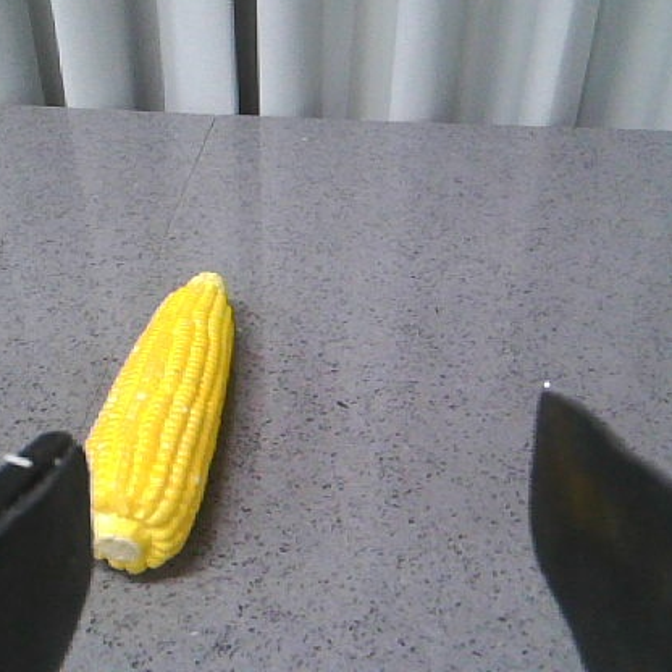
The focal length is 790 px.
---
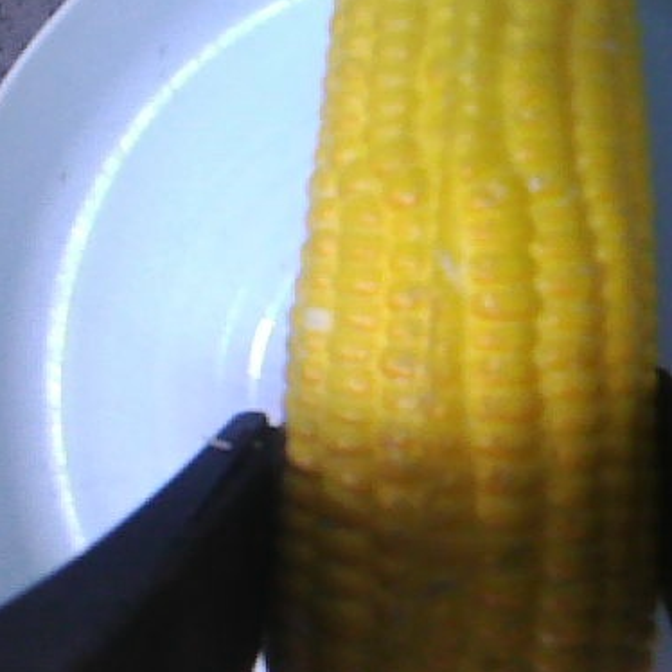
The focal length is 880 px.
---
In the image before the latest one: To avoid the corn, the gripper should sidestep right.
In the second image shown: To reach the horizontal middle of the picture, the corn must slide left.
